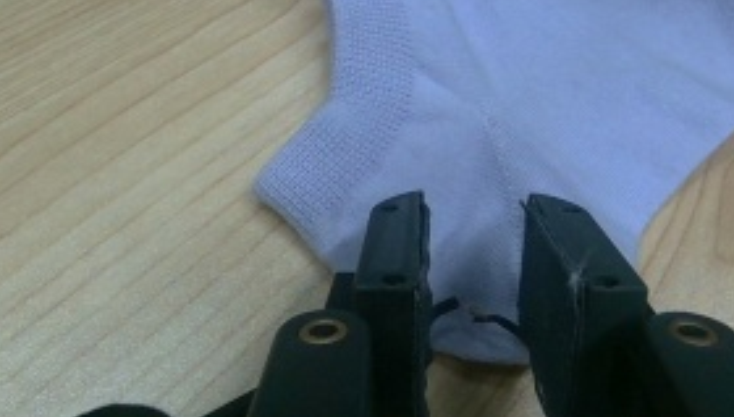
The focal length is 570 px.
lens-to-spot at pixel (475, 211) distance (centimeters):
10.1
the spot at pixel (100, 32) depth (centimeters):
14.5
the spot at pixel (237, 100) compared to the spot at pixel (654, 260), nearer:
spot at pixel (654, 260)
viewer distance to the spot at pixel (297, 177) (centimeters):
11.6
deeper of the spot at pixel (119, 253) and the spot at pixel (520, 355):
spot at pixel (119, 253)
the spot at pixel (520, 355) distance from the spot at pixel (297, 177) (centimeters):
5.5
the spot at pixel (475, 211) to the spot at pixel (119, 253) dist (centimeters):
7.0
3D distance between the spot at pixel (100, 32) and the spot at pixel (654, 260) (centimeters):
13.9
